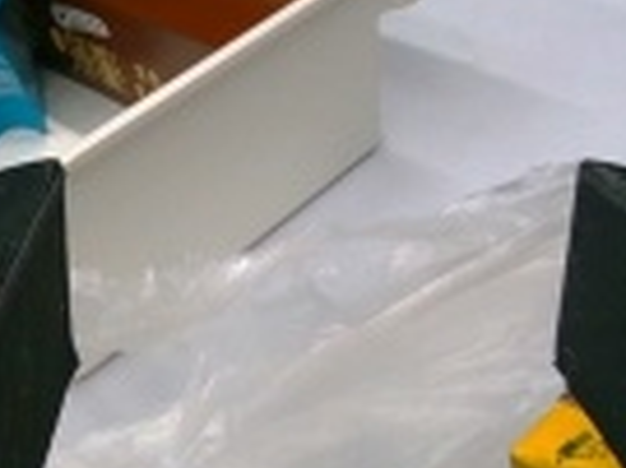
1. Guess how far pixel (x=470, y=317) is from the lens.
22.9 cm.
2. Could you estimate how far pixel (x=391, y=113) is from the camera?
38.8 cm.
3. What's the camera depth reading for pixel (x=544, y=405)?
23.0 cm.
